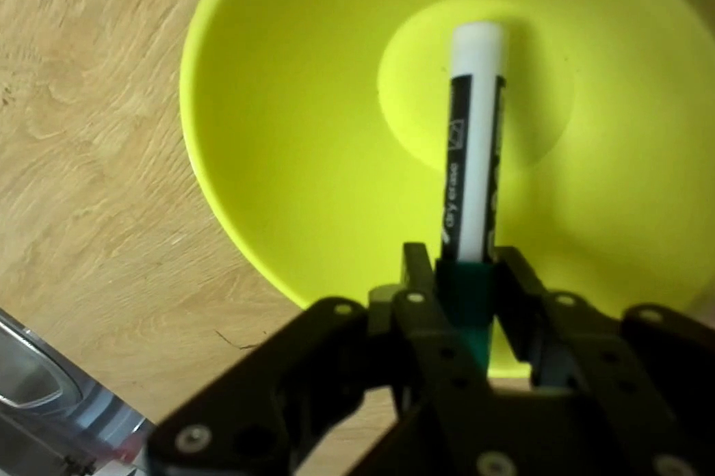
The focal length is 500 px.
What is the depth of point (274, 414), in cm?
8.9
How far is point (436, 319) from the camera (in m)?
0.117
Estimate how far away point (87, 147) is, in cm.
31.9
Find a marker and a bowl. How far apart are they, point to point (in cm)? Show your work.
Marker: at (481, 36), depth ≈ 15.6 cm
Bowl: at (642, 137), depth ≈ 15.2 cm
Difference across the image ≈ 5.7 cm
Depth difference = 15.6 − 15.2 = 0.4 cm
Total distance = √(difference across the image² + depth difference²) = √(5.7² + 0.4²) = 5.7 cm
